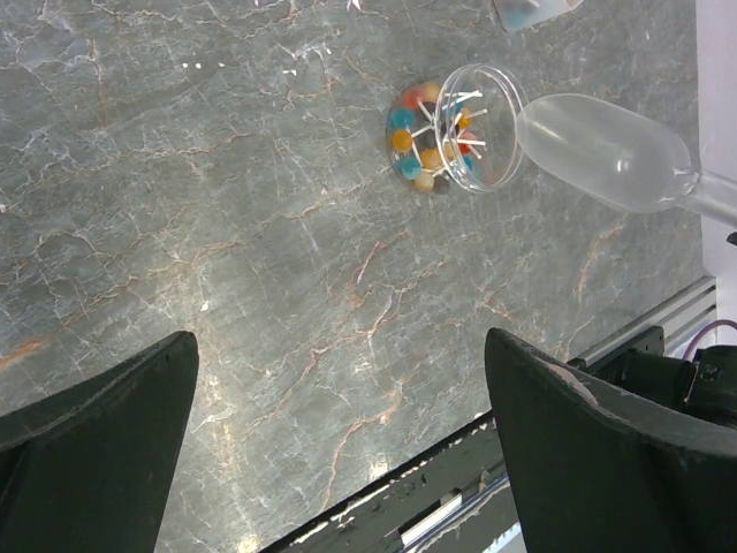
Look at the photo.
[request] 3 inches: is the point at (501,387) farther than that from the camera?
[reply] yes
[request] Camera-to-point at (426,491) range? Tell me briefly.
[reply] 15.6 inches, roughly.
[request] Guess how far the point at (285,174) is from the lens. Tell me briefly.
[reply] Somewhere near 11.9 inches.
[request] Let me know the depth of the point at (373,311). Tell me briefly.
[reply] 13.9 inches from the camera.
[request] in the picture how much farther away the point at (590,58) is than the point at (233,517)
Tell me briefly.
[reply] Roughly 8.7 inches farther from the camera.
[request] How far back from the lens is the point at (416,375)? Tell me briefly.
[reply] About 15.1 inches from the camera.
